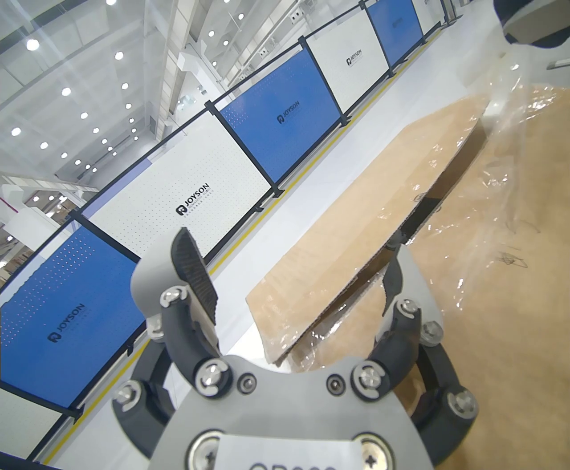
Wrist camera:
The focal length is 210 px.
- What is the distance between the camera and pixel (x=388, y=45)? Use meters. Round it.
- About 2.91 m from the camera.
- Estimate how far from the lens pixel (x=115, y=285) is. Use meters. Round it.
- 1.76 m.
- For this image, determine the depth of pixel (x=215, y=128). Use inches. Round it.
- I'd say 79 in.
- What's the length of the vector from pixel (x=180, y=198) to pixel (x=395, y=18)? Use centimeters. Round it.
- 396 cm or so.
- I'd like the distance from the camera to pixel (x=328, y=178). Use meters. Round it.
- 2.02 m or so.
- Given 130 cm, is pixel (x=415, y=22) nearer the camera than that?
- no
